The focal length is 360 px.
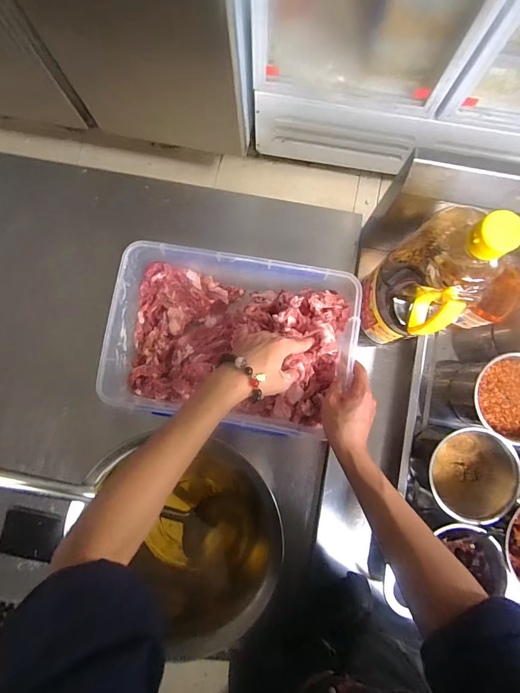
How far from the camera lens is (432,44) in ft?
3.377

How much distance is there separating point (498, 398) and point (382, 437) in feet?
0.633

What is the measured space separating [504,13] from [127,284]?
1077 mm

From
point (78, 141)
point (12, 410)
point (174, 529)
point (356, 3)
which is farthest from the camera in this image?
point (78, 141)

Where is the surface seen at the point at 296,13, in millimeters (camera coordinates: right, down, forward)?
(111, -1010, 1080)

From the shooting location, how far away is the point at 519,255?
54.5cm

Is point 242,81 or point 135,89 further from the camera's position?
point 135,89

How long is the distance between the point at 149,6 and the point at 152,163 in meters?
0.514

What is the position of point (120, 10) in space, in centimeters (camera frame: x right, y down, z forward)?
(-47.1, -112.9, 119.9)

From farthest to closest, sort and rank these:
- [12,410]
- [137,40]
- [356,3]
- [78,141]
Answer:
[78,141]
[137,40]
[356,3]
[12,410]

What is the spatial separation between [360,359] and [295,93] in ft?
3.706

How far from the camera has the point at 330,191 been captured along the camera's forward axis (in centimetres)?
156.7

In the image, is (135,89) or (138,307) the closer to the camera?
(138,307)

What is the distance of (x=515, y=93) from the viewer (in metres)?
1.095

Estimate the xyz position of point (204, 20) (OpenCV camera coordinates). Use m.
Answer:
(-0.195, -1.149, 1.257)

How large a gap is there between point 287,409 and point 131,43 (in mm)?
1467

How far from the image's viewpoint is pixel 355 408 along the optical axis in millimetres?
477

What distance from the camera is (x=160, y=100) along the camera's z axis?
1.413 m

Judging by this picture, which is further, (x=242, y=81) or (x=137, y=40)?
(x=137, y=40)

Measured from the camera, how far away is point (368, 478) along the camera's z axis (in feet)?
1.441

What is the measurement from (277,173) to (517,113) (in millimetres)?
868

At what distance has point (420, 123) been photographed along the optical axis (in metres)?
1.236

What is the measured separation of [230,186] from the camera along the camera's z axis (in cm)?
159.5
